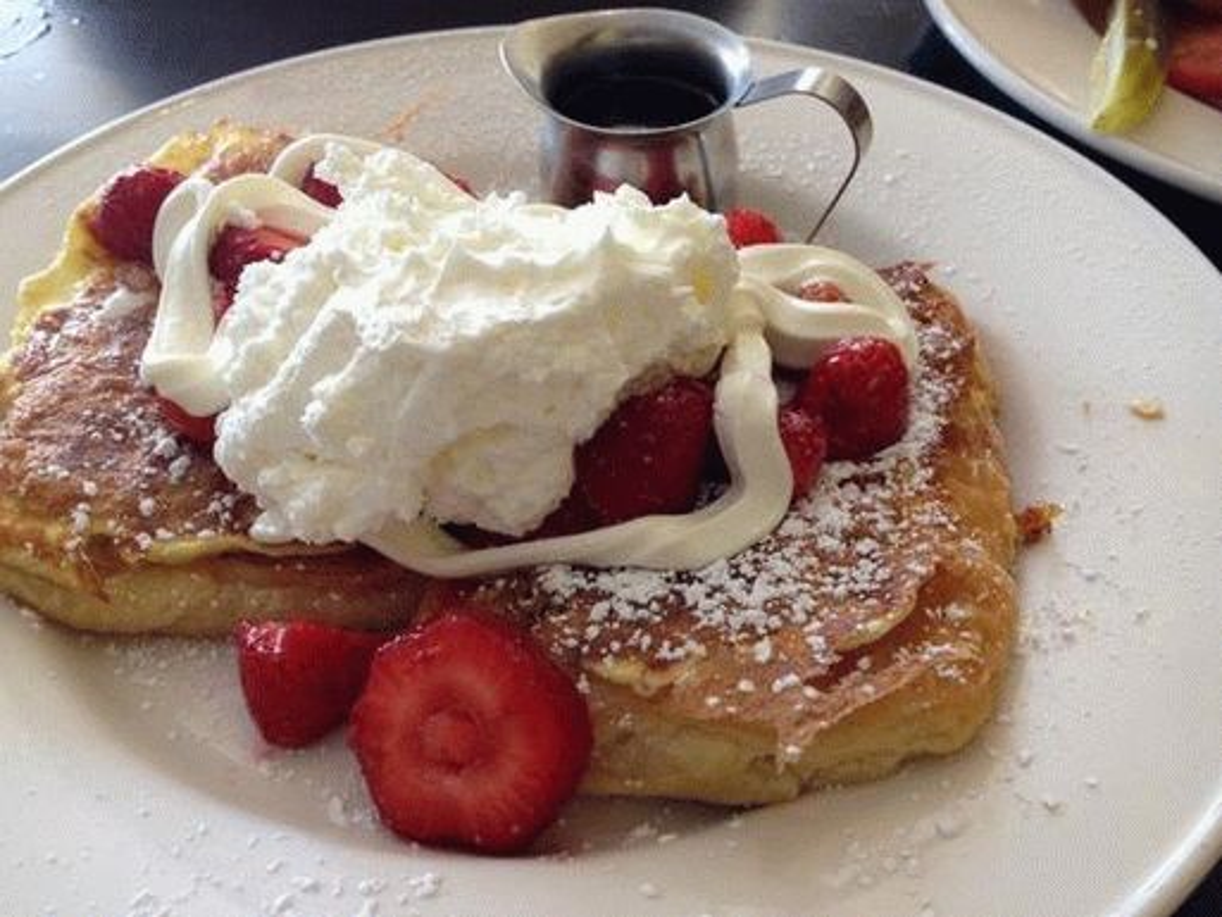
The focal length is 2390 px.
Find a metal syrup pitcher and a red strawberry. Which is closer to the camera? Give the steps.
Metal syrup pitcher: at (653, 101), depth ≈ 51.0 cm
Red strawberry: at (470, 734), depth ≈ 40.6 cm
Compare the depths: 40.6 < 51.0
Closer: red strawberry
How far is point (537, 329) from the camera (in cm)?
41.7
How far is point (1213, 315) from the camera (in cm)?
47.1
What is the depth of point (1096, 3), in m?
0.589
